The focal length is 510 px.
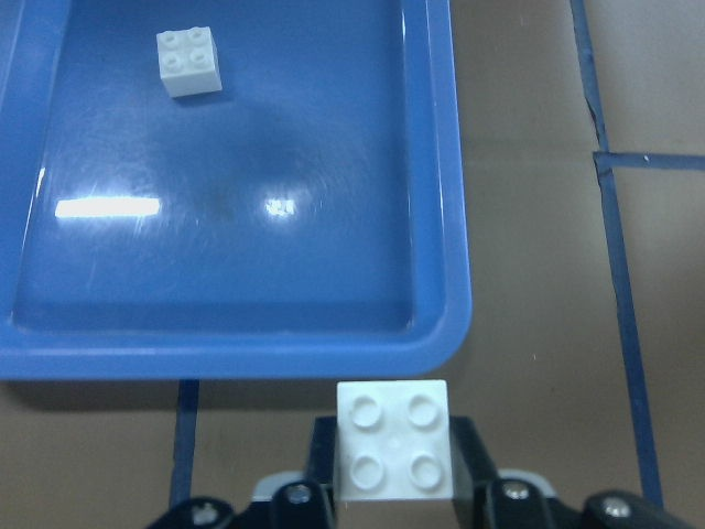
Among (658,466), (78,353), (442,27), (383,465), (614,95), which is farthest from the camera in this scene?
(614,95)

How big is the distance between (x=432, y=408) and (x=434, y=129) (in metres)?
0.18

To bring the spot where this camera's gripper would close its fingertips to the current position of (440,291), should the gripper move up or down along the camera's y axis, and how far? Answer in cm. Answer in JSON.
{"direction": "up", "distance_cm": 4.5}

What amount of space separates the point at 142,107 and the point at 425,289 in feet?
0.67

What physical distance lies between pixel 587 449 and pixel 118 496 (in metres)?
0.23

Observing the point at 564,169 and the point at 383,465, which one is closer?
the point at 383,465

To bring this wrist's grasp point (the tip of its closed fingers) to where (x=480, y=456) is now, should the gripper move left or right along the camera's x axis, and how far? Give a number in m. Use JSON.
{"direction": "right", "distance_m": 0.019}

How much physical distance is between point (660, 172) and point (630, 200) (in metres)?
0.03

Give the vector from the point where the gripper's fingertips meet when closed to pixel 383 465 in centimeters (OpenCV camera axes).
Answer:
(-0.4, -0.5, -2.3)

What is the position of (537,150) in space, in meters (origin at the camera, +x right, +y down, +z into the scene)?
(0.108, -0.067, 0.310)

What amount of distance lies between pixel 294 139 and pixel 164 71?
0.08 meters

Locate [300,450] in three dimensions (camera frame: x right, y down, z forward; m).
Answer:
(-0.030, 0.095, 0.255)

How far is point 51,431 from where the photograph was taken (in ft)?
0.83

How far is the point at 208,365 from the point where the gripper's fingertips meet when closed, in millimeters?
113

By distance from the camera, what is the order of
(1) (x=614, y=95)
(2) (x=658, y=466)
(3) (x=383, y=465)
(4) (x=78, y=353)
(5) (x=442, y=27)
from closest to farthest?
1. (3) (x=383, y=465)
2. (4) (x=78, y=353)
3. (2) (x=658, y=466)
4. (5) (x=442, y=27)
5. (1) (x=614, y=95)

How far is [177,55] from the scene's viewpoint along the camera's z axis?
0.30 metres

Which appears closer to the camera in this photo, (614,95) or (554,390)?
(554,390)

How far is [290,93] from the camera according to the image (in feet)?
1.04

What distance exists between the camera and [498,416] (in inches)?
10.34

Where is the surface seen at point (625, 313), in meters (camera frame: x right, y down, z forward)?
(0.146, 0.029, 0.280)

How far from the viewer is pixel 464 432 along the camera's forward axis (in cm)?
14.0

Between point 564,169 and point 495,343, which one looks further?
point 564,169

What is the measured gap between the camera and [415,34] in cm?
31.6

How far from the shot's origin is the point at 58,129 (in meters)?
0.30

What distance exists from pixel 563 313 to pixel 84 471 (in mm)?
260

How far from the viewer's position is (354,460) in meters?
0.14

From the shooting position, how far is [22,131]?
0.956 ft
